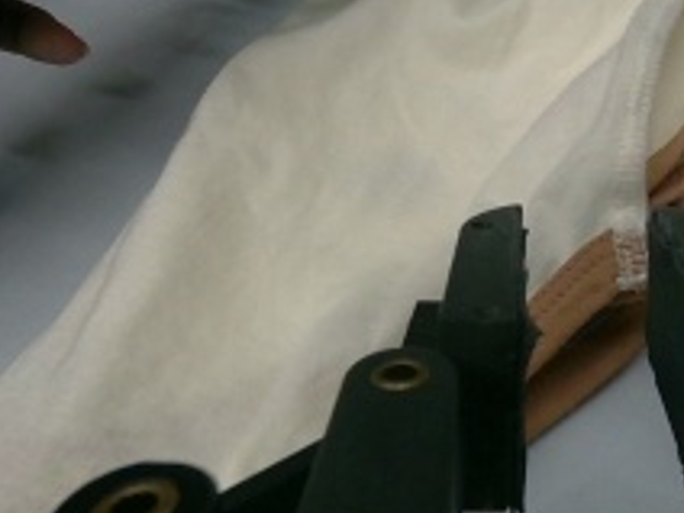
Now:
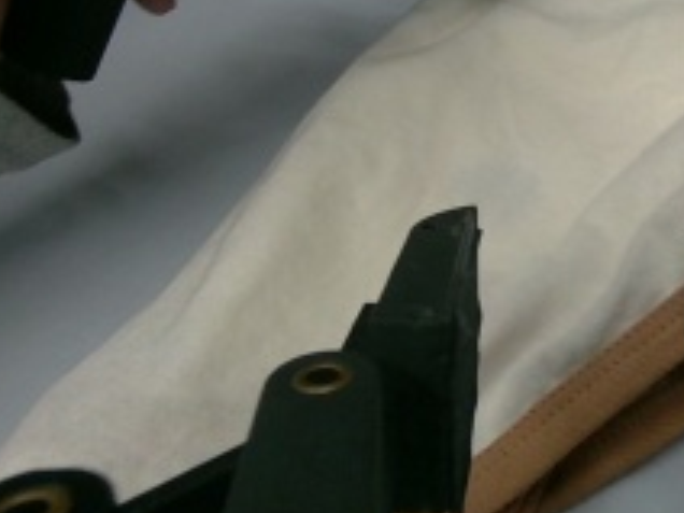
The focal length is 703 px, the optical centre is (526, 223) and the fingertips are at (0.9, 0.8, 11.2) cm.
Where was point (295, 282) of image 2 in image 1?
[192, 296]
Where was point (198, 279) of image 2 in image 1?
[90, 304]
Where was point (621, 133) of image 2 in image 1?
[513, 109]
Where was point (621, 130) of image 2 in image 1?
[513, 106]
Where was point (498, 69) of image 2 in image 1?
[386, 56]
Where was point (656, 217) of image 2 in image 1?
[546, 187]
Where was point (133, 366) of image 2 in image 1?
[29, 404]
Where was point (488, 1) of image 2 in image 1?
out of view
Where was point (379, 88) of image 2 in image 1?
[263, 86]
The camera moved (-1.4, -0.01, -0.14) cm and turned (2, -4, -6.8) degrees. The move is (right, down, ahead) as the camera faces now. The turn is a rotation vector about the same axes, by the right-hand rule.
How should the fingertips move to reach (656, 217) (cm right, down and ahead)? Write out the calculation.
Same point in image 1: (546, 187)
Lens distortion: small
With the camera's turn undone = (546, 187) rotated by (-2, 4, 6.8) degrees = (598, 217)
Disparity in x = 598 - 656 = -58 px
Pixels from centre = 598 - 526 = 72 px
Depth = (focal length * move right - pixels from centre * move ahead) / disparity = (703 * (-1.4) - 72 * (-0.14)) / (-58) = (-984.2 - (-10.08)) / (-58) = -974.12 / (-58) = 16.8 cm
Right of the camera = (x - centre x) * depth / focal length = (656 - 526) * 16.8 / 703 = 3.1 cm
Down from the camera = (y - centre y) * depth / focal length = (217 - 223) * 16.8 / 703 = -0.1 cm
Offset = (right, down, depth) - fingertips = (3.1, -0.1, 16.8) - (0.9, 0.8, 11.2) = (2.2, -0.9, 5.6) cm
Between the fingers? no
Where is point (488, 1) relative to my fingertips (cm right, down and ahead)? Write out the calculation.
Same point in image 1: out of view, so can't triangulate
Depth by eye: about 23.0 cm
Right of the camera = (x - centre x) * depth / focal length = (488 - 526) * 23.0 / 703 = -1.2 cm
Down from the camera = (y - centre y) * depth / focal length = (1 - 223) * 23.0 / 703 = -7.3 cm
Offset = (right, down, depth) - fingertips = (-1.2, -7.3, 23.0) - (0.9, 0.8, 11.2) = (-2.1, -8.1, 11.8) cm
Between the fingers? no
